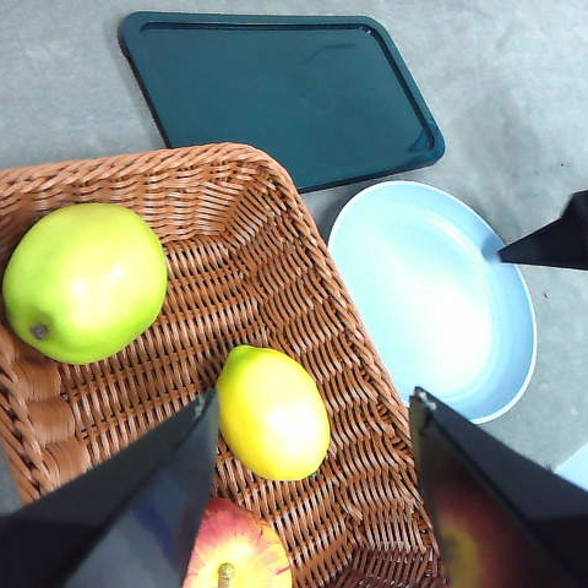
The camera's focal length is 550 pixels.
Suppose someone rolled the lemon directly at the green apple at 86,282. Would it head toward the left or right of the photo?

left

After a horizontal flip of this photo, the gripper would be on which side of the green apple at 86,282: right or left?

left

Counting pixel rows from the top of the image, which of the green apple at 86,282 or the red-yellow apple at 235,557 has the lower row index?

the green apple

